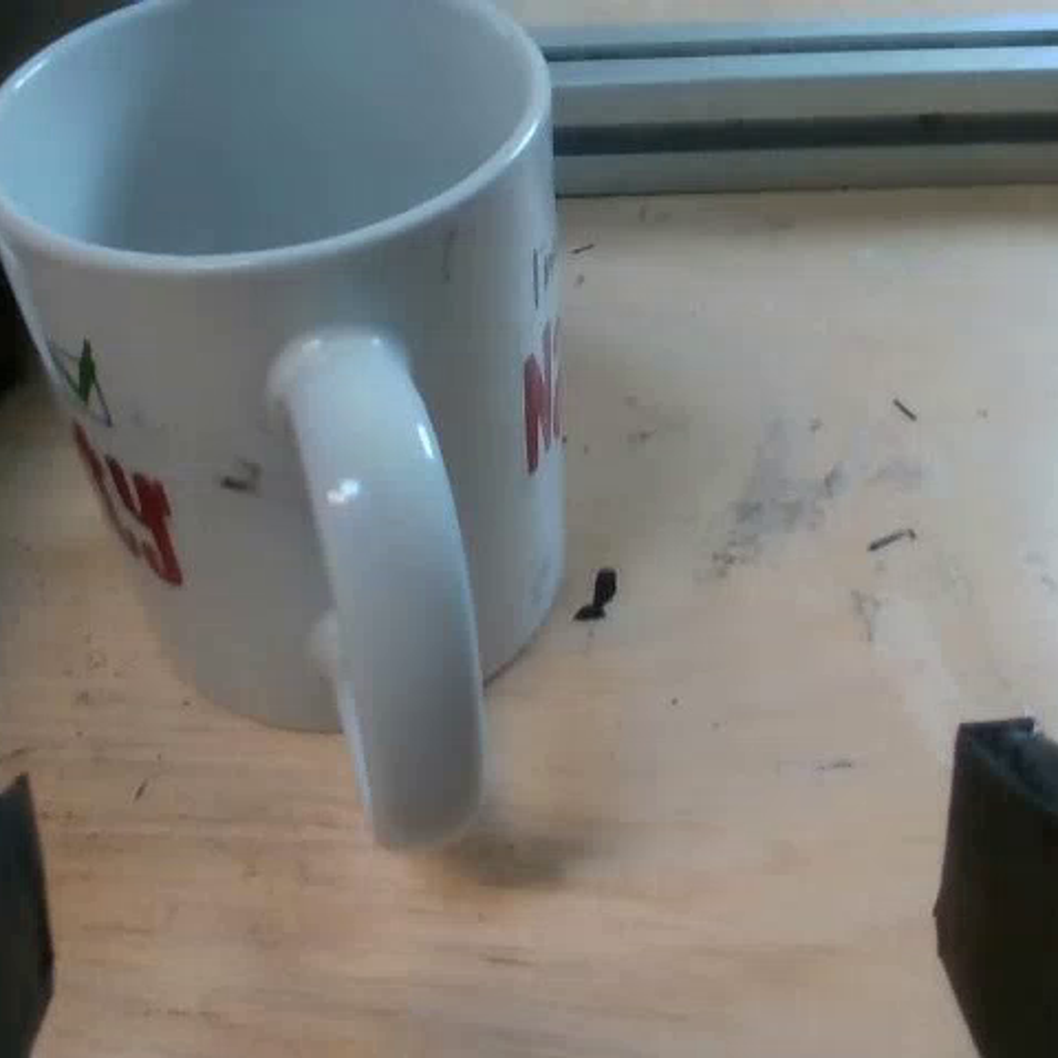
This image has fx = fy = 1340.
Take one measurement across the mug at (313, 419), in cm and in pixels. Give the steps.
Actual span ≈ 7.7 cm
Opposite edges: (76, 424), (561, 415)
Span in pixels = √((561 − 76)² + (424 − 415)²) = 485 px
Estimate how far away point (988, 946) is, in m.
0.10
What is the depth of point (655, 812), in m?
0.22
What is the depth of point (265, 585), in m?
0.21
